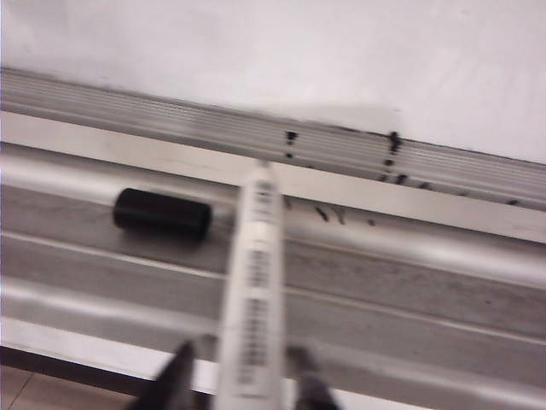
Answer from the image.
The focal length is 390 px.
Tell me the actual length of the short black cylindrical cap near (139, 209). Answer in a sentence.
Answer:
I'd say 3.3 cm.
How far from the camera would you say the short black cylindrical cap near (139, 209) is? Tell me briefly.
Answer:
Around 13.8 cm.
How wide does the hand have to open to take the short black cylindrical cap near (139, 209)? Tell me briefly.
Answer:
The short black cylindrical cap near (139, 209): about 1.3 cm.
